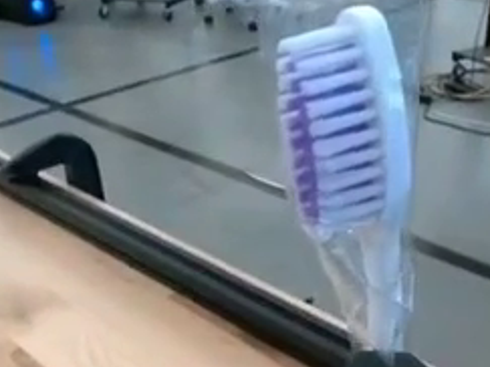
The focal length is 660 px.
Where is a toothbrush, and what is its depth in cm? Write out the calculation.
Position in the image: (343, 109)
Endpoints: (292, 190), (410, 173)
Apparent size = √((410 − 292)² + (190 − 173)²) = 119 px
True size ≈ 1.9 cm
Depth = focal length × true size / apparent size = 660 × 1.9 / 119 = 10.5 cm
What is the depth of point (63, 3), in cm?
497.8
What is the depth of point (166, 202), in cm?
238.8
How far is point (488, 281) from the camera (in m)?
1.99
